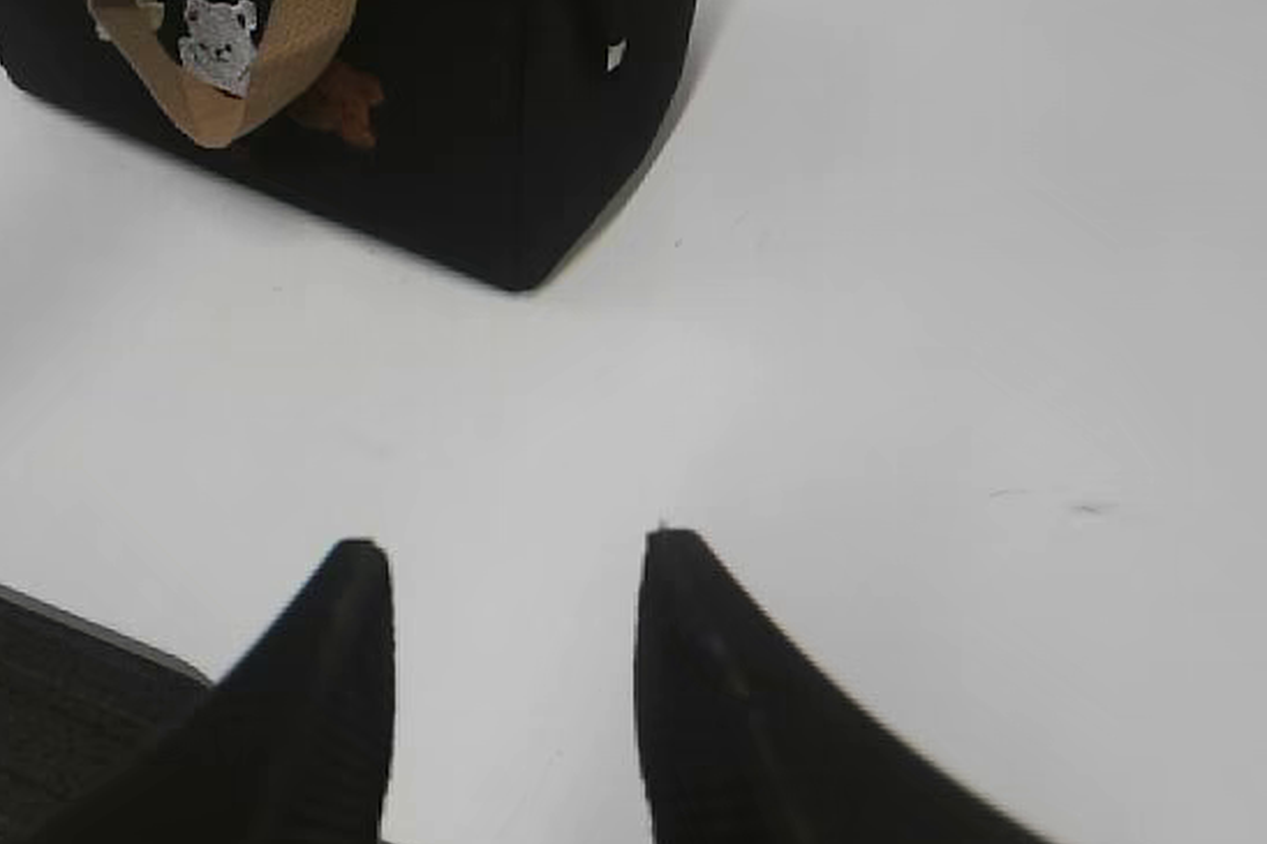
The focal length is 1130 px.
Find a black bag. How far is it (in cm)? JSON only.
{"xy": [458, 63], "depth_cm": 38.3}
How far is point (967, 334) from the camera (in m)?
0.44
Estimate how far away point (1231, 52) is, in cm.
53.9
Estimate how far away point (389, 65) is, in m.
0.40
